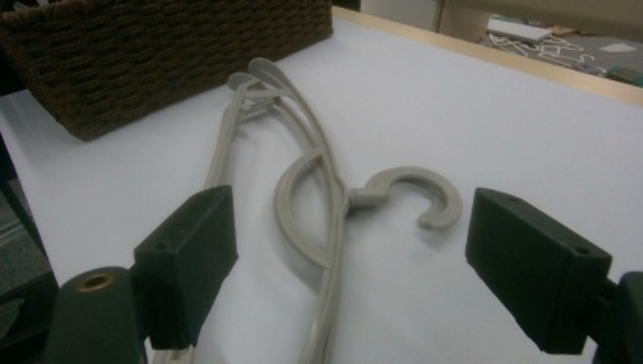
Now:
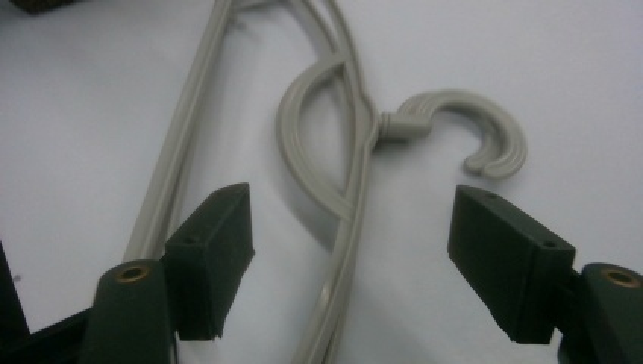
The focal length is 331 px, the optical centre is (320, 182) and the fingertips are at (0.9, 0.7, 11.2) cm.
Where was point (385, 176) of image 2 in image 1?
[359, 236]
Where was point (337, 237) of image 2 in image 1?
[322, 282]
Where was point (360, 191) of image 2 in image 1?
[338, 247]
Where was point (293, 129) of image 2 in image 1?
[286, 207]
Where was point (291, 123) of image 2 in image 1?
[285, 203]
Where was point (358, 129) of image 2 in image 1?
[334, 202]
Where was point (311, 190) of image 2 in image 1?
[301, 249]
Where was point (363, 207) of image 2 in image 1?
[340, 256]
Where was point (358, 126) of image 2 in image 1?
[334, 200]
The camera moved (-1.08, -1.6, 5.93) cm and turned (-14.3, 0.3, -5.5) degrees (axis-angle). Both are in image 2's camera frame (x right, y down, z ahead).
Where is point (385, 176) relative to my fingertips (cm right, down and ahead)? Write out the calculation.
In image 1: (359, 236)
Lens distortion: small
Corrected for the turn = (359, 236) rotated by (14.3, -0.3, 5.5) degrees = (355, 156)
Parallax in x = 355 - 385 = -30 px
Pixels from centre = 355 - 320 = 35 px
Depth = (focal length * move right - pixels from centre * move ahead) / parallax = (331 * (-1.08) - 35 * 5.93) / (-30) = (-357.48 - 207.55) / (-30) = -565.03 / (-30) = 18.8 cm
Right of the camera = (x - centre x) * depth / focal length = (385 - 320) * 18.8 / 331 = 3.7 cm
Down from the camera = (y - centre y) * depth / focal length = (176 - 182) * 18.8 / 331 = -0.3 cm
From the fingertips = (right, down, depth) - fingertips = (3.7, -0.3, 18.8) - (0.9, 0.7, 11.2) = (2.8, -1.0, 7.6) cm
Between the fingers? no
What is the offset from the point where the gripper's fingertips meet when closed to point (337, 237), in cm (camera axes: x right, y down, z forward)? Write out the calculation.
In image 1: (322, 282)
Lens distortion: small
Corrected for the turn = (322, 282) rotated by (14.3, -0.3, 5.5) degrees = (315, 196)
Parallax in y = 196 - 237 = -41 px
Pixels from centre = 196 - 182 = 14 px
Depth = (focal length * move down - pixels from centre * move ahead) / parallax = (331 * (-1.6) - 14 * 5.93) / (-41) = (-529.6 - 83.02) / (-41) = -612.62 / (-41) = 14.9 cm
Right of the camera = (x - centre x) * depth / focal length = (337 - 320) * 14.9 / 331 = 0.8 cm
Down from the camera = (y - centre y) * depth / focal length = (237 - 182) * 14.9 / 331 = 2.5 cm
From the fingertips = (right, down, depth) - fingertips = (0.8, 2.5, 14.9) - (0.9, 0.7, 11.2) = (-0.1, 1.8, 3.7) cm
Between the fingers? no
